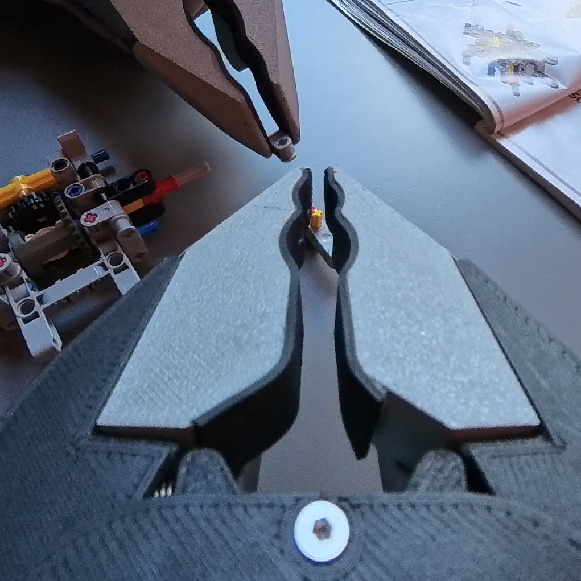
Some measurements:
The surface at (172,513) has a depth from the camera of 0.057 m.
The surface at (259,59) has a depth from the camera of 0.170 m.
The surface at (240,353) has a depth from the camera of 0.078 m.
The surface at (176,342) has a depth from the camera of 0.081 m.
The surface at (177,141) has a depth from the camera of 0.226 m.
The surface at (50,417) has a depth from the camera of 0.071 m.
